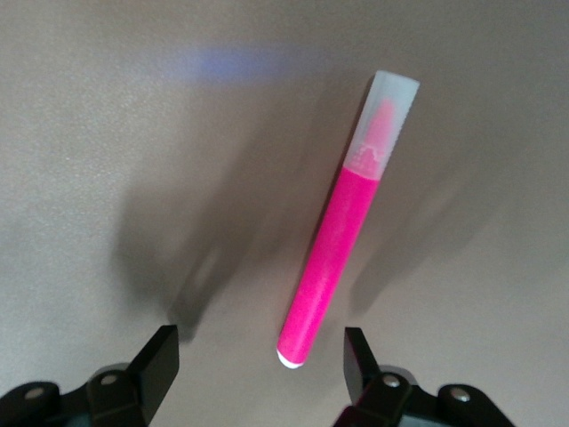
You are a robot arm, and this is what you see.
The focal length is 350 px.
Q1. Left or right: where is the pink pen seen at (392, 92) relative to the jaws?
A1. right

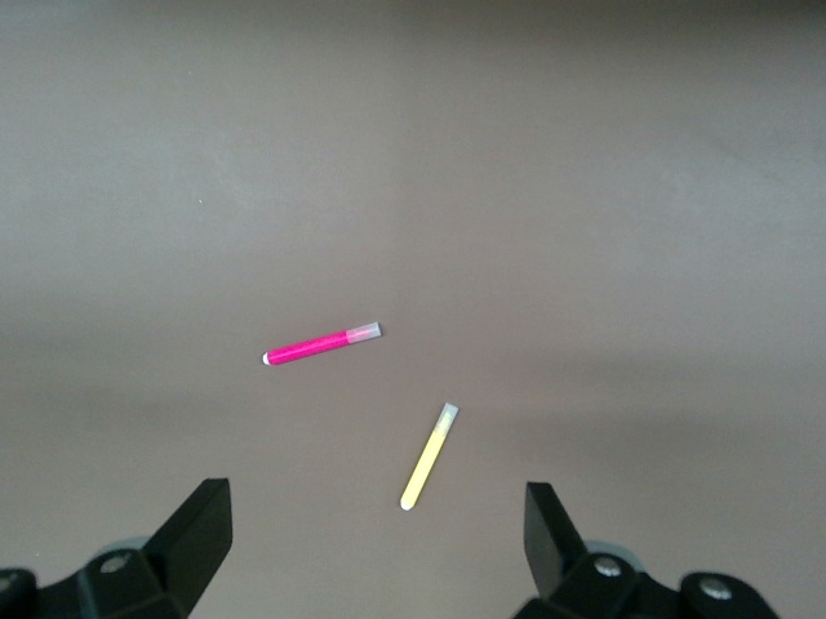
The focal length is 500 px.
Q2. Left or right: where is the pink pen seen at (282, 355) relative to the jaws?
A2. left

